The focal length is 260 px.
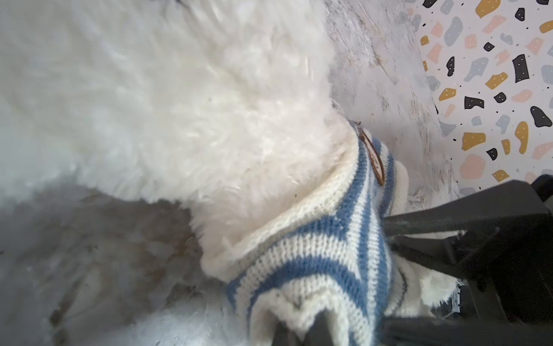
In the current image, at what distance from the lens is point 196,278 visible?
0.147m

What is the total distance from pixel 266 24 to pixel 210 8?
0.016 metres

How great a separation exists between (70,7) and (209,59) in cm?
3.2

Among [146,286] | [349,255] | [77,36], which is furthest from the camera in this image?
[146,286]

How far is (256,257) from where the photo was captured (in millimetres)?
93

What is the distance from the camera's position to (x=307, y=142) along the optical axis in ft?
0.333

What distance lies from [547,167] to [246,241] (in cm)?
73.2

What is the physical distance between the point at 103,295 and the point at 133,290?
11mm

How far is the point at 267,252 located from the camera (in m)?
0.091

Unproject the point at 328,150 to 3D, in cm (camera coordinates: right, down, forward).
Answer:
(2.2, -0.9, 10.6)

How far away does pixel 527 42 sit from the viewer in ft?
1.636

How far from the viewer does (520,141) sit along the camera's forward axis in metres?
0.531

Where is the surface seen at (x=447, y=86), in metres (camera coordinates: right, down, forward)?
(0.436, -0.204, 0.608)

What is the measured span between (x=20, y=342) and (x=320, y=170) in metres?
0.123

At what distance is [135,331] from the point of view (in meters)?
0.126

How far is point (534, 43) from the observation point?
0.492m

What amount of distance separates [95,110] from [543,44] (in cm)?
77.4

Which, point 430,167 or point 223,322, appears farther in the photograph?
point 430,167

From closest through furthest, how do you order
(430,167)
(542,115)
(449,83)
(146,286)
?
(146,286), (430,167), (542,115), (449,83)

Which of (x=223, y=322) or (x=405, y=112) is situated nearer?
(x=223, y=322)

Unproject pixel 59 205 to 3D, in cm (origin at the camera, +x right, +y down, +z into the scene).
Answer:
(-8.9, 1.2, 11.7)

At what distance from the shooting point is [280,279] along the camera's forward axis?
86 millimetres

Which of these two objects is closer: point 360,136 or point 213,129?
point 213,129
